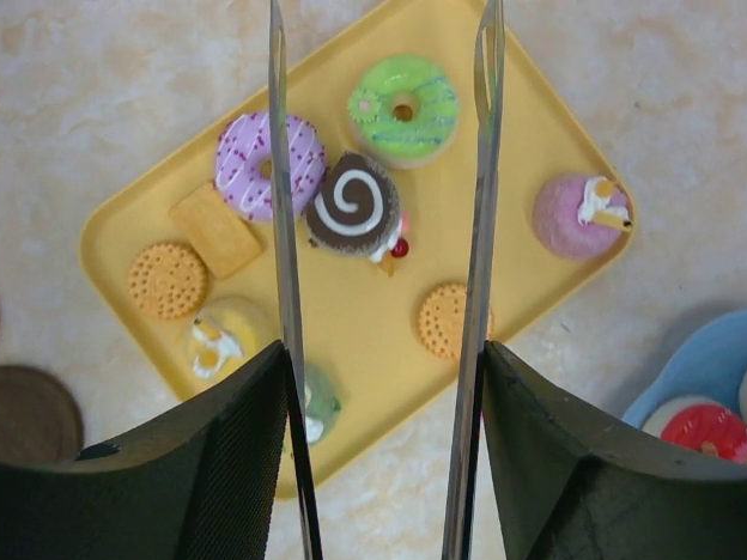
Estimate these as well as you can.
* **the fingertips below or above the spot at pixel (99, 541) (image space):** above
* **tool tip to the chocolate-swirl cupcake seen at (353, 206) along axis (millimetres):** 149
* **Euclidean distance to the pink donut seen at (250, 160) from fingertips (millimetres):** 196
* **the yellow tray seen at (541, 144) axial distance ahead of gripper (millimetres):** 210
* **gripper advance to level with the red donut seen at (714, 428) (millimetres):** 53
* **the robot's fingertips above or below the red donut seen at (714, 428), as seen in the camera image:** above
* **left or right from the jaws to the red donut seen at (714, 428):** right
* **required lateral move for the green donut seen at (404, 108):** right
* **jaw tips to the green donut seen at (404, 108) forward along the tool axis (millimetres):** 200
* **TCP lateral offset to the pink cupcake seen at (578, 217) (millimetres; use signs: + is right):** 116
